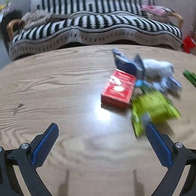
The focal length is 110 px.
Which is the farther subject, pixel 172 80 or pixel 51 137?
pixel 172 80

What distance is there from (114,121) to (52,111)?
13.1cm

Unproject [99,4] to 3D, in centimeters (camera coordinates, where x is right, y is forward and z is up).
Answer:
(0.6, 84.2, 102.6)

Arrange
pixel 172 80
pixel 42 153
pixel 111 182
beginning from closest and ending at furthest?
pixel 42 153
pixel 111 182
pixel 172 80

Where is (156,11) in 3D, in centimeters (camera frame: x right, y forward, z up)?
(61.0, 71.2, 90.4)

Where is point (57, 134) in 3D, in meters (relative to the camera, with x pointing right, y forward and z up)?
(-0.045, 0.109, -0.041)

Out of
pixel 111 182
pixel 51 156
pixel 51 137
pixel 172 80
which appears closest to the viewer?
pixel 51 137

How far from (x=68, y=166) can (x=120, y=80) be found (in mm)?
199

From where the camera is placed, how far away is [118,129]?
188 mm

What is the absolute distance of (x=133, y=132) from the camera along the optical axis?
181mm

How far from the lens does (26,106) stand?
22.2 cm

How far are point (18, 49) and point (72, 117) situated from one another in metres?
0.85

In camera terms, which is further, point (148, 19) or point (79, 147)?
point (148, 19)

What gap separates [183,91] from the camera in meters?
0.24

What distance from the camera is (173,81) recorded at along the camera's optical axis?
214 millimetres

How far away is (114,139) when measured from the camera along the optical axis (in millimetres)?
175

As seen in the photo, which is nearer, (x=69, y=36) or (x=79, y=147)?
(x=79, y=147)

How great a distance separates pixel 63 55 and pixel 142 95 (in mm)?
315

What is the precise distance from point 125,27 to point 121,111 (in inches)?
27.78

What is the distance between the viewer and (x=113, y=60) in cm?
32.6

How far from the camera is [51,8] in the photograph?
0.80m

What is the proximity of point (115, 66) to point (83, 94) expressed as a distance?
0.14m

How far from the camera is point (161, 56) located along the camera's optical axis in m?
0.36
